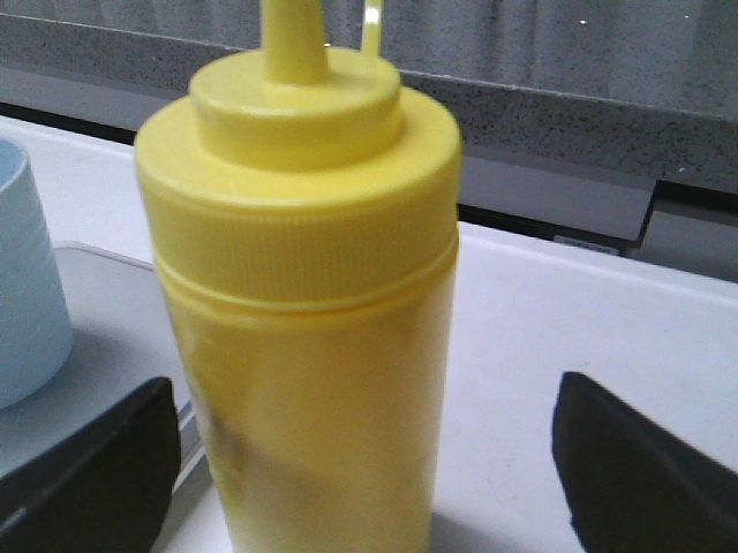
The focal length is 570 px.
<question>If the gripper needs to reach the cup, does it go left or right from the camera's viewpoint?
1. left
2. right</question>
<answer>1. left</answer>
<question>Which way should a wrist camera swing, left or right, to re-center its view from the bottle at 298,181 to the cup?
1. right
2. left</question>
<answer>2. left</answer>
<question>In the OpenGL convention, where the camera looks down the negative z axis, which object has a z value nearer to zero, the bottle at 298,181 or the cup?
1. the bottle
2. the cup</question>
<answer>1. the bottle</answer>
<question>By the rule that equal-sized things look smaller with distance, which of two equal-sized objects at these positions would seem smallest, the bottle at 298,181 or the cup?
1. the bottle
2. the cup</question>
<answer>2. the cup</answer>
